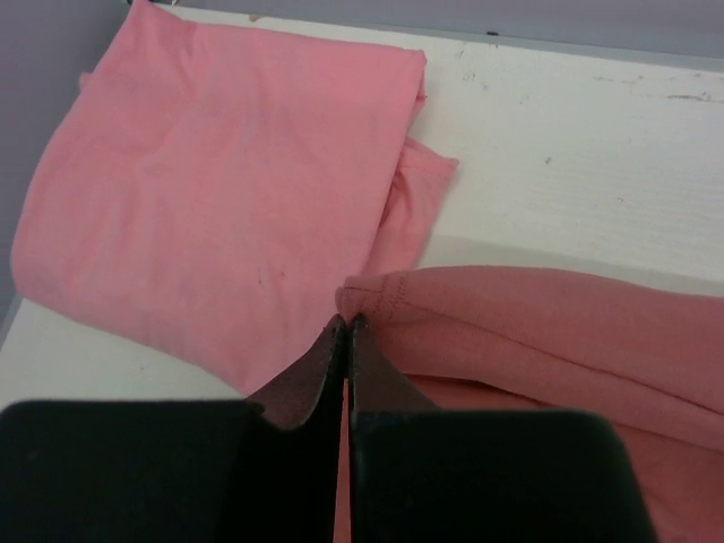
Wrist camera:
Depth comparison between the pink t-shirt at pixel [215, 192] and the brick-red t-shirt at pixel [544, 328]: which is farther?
The pink t-shirt
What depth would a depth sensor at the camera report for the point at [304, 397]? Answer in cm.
7.9 cm
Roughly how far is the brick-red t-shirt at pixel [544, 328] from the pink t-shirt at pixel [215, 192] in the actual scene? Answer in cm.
19.7 cm
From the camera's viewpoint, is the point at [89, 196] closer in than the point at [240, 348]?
No
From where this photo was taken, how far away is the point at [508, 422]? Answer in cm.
3.8 cm
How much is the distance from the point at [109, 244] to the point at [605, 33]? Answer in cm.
33.4 cm
